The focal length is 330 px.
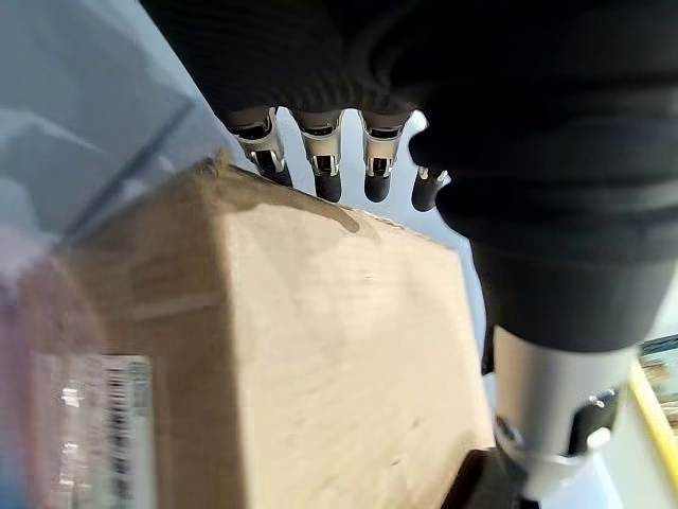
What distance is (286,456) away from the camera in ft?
0.30

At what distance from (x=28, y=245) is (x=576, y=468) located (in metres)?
0.23

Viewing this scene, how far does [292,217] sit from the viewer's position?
108 millimetres

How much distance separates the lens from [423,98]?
64 mm

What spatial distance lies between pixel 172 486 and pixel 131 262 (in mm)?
67

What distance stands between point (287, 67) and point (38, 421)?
161mm

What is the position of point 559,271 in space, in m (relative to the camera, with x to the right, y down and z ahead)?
(0.039, 0.000, 0.062)

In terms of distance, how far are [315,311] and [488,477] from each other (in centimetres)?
12.5

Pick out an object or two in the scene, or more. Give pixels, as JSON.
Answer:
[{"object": "plain cardboard box", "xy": [318, 350]}]

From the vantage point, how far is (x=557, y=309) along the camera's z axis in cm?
6.5

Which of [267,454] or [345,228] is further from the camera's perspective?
[345,228]

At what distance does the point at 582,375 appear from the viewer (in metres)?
0.07

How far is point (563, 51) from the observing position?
0.05 m

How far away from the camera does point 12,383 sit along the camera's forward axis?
141 mm

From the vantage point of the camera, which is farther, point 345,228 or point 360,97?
point 345,228

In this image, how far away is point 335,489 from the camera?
0.337 feet

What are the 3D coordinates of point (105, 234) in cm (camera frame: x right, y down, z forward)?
(-8.4, -1.4, 11.7)
